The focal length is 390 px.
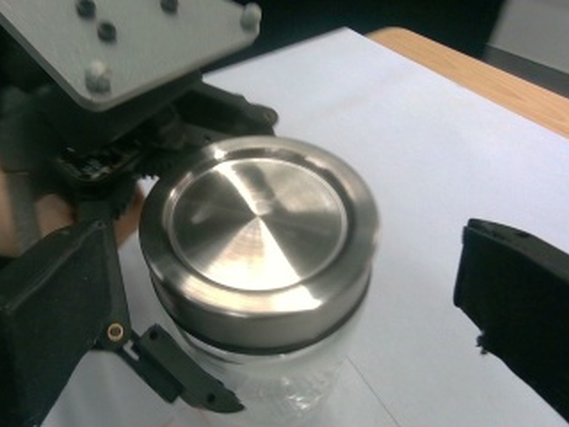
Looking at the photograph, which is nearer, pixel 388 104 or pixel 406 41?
pixel 388 104

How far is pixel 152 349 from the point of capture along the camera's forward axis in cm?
12.2

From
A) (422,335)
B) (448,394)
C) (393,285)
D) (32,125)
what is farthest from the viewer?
(393,285)

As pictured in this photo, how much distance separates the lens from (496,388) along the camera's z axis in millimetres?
231

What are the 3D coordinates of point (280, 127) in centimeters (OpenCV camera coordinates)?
(-0.6, -9.0, 40.4)

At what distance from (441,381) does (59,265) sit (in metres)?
0.231

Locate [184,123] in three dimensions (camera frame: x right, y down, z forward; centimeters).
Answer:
(-3.9, -3.5, 14.6)

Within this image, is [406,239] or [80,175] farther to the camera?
[406,239]

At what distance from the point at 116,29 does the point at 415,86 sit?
1.392 ft

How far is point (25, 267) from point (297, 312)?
0.210 feet

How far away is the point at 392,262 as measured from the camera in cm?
29.2

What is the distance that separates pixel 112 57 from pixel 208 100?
0.071m

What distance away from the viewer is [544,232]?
31.1 centimetres

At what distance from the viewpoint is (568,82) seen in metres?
1.566

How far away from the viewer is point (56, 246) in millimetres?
71

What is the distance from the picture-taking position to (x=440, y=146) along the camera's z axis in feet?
1.258

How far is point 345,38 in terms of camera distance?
0.539m
